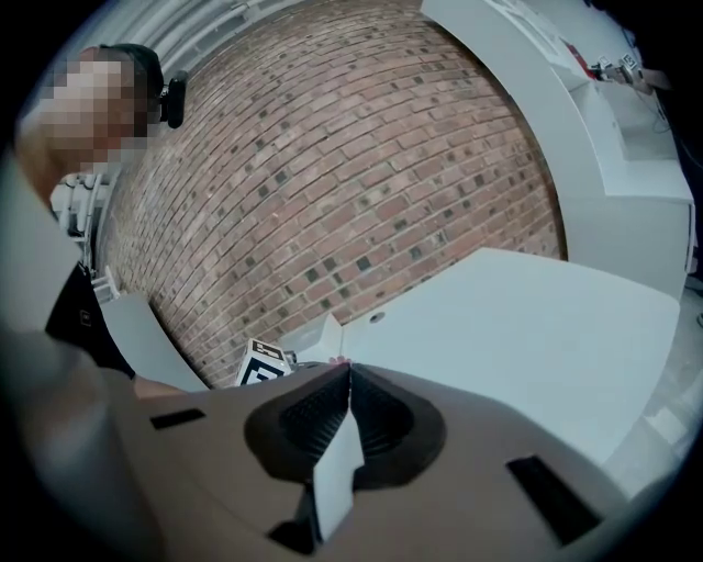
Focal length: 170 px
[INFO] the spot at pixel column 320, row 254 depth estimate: 22.0 in
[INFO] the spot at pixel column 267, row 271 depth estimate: 22.8 in
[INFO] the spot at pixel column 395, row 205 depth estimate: 20.1 in
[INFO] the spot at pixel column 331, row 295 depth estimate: 23.6 in
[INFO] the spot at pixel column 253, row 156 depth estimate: 18.2 in
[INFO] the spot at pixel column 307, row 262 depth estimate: 22.3 in
